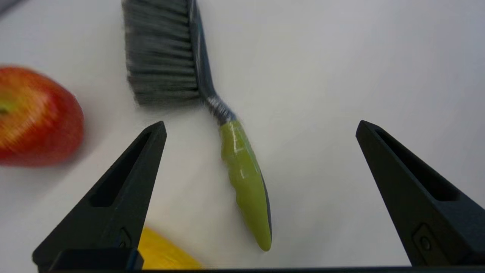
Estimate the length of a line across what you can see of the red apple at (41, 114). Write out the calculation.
Actual size: about 7.2 cm
Endpoints: (41, 75), (41, 165)
Size in the image = 165 - 75 = 90 px
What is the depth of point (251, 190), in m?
0.209
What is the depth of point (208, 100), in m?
0.228
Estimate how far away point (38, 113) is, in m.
0.178
